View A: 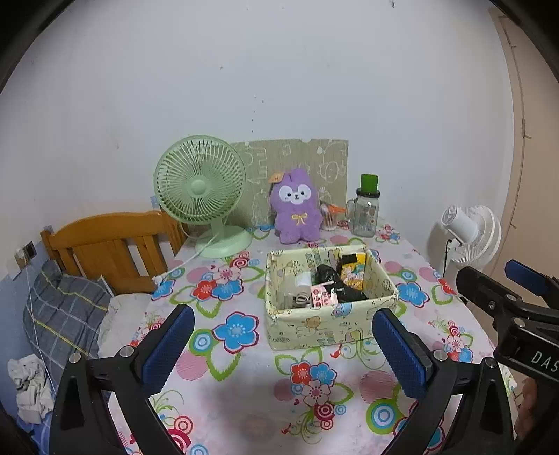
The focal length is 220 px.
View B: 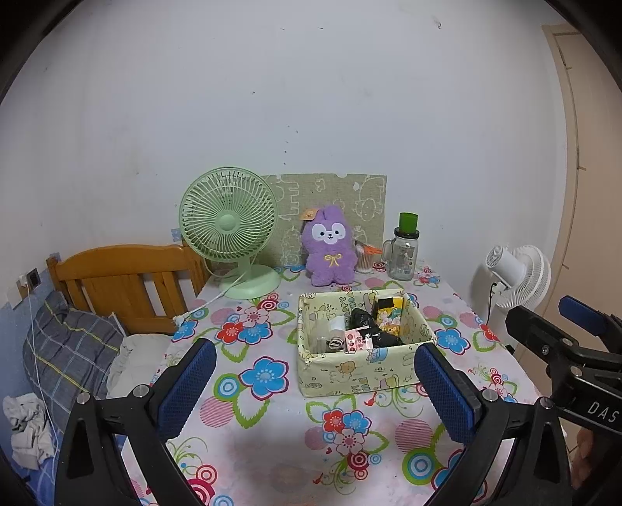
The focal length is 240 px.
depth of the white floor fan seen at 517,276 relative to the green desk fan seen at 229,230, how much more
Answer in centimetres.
approximately 15.9 centimeters
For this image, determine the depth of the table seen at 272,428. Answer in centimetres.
approximately 28.0 centimeters
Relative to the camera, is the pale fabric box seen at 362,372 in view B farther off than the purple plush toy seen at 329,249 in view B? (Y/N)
N
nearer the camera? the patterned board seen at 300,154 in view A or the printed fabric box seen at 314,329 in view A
the printed fabric box
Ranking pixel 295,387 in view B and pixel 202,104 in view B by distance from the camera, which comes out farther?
pixel 202,104 in view B
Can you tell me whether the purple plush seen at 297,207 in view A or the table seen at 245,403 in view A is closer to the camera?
the table
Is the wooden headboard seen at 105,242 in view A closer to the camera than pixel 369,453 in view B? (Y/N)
N
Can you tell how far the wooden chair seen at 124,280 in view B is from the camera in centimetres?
approximately 69.2 centimeters
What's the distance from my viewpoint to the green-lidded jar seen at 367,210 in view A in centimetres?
approximately 58.6 centimeters
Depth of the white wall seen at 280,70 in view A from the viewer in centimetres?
approximately 48.9 centimeters
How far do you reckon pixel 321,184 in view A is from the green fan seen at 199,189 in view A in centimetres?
approximately 40.6 centimeters
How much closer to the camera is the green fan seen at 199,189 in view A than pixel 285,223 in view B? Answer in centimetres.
27.6 centimeters
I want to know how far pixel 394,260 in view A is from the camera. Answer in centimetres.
approximately 51.0 centimeters
